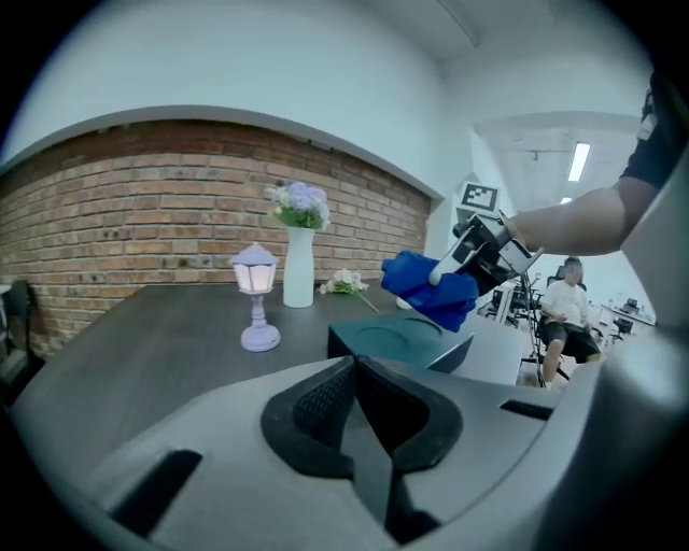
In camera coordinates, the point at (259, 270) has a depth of 24 cm.
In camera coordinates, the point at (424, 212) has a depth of 117 cm.
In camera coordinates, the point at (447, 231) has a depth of 110 cm.
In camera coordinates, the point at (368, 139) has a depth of 64 cm.
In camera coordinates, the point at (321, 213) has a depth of 40 cm.
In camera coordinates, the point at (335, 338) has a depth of 24 cm.
